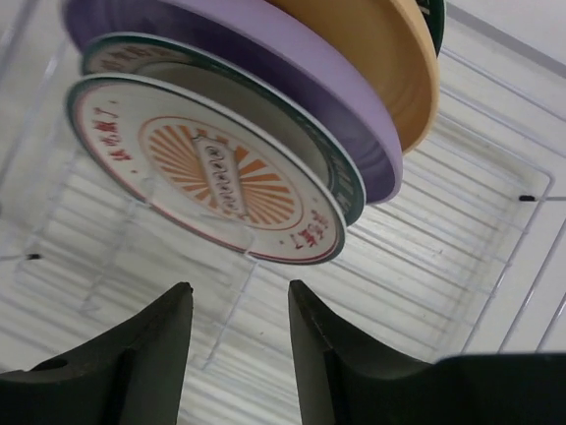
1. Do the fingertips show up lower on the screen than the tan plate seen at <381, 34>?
yes
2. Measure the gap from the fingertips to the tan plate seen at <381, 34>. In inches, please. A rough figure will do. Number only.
5
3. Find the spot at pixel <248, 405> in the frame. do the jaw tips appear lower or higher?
higher
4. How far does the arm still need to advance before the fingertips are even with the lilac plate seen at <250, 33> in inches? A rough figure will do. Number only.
2
